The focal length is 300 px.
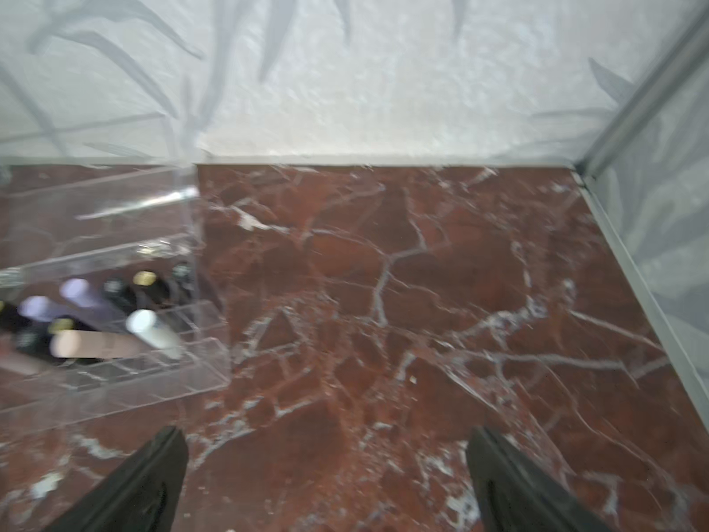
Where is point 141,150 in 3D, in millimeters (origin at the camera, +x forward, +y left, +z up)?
(442, 337, 170)

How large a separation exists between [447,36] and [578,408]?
15.12 inches

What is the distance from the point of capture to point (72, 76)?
0.357 m

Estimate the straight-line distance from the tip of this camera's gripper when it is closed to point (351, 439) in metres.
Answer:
0.191

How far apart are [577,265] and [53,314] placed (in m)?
0.542

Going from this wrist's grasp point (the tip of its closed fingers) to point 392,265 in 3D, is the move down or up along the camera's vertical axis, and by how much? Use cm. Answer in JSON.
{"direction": "up", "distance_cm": 5.1}

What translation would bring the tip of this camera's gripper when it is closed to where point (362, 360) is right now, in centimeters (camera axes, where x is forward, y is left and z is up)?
(20.3, -1.6, -3.6)

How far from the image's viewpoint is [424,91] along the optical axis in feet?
1.333

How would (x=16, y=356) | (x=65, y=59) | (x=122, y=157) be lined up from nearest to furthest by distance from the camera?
(x=16, y=356) < (x=65, y=59) < (x=122, y=157)

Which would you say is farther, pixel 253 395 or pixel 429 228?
pixel 429 228

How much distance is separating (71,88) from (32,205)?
15.9 cm

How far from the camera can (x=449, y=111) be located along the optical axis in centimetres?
43.1

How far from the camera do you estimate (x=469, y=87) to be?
406mm

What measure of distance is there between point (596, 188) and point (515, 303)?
281mm

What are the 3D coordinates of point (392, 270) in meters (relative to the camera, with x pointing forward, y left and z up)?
(0.352, -0.042, -0.005)

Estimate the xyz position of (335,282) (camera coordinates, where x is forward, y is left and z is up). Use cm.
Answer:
(33.9, 2.4, -1.8)

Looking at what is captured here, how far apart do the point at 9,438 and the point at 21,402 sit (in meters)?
0.028

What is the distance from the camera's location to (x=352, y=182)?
0.419 m

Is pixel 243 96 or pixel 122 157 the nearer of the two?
pixel 243 96

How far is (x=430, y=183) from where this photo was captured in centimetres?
42.4

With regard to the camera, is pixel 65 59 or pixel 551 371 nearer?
pixel 551 371

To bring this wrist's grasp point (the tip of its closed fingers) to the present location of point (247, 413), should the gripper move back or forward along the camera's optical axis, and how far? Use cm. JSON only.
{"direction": "forward", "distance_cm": 17.1}

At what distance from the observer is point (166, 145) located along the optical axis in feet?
1.447

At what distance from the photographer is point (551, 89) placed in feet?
1.359

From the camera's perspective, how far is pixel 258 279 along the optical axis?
335 mm

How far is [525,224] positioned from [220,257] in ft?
1.239

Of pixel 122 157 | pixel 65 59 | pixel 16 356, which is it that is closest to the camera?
pixel 16 356
